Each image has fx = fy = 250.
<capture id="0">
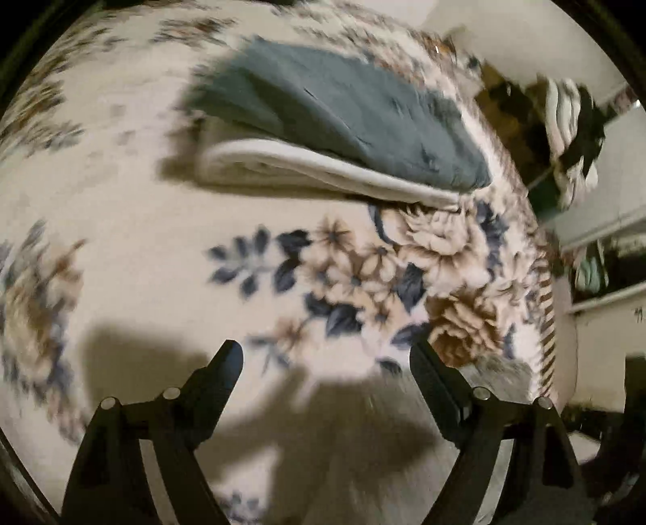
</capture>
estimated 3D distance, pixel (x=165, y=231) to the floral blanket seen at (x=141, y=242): 1.0 inches
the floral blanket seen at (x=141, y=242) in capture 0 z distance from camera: 7.0 inches
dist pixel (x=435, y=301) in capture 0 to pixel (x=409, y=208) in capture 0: 4.6 inches
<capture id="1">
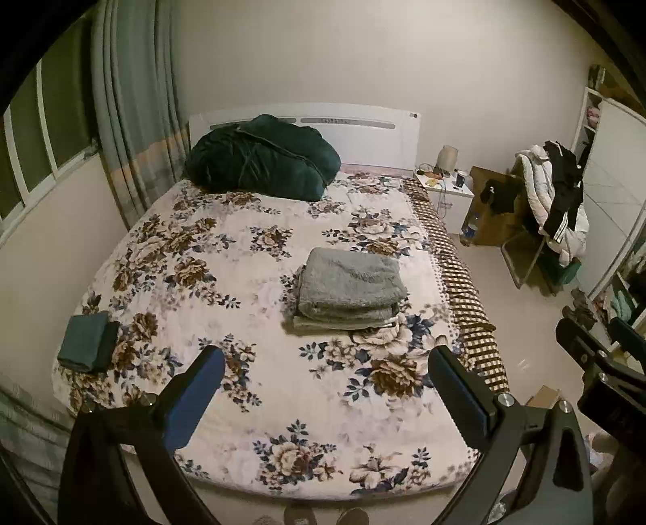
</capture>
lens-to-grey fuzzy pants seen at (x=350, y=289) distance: 28.7 inches
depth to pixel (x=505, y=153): 68.0 inches
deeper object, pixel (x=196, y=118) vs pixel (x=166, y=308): pixel (x=196, y=118)
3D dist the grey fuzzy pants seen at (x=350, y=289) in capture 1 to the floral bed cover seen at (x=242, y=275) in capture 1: 18.9 inches
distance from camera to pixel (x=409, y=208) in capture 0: 11.2 inches
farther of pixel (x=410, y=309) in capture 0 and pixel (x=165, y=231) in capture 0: pixel (x=410, y=309) in capture 0
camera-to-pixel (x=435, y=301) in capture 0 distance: 10.4 inches
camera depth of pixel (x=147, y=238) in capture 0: 7.1 inches
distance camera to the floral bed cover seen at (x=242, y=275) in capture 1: 38.3 inches
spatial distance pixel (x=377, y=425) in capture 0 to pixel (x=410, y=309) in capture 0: 4.9 inches
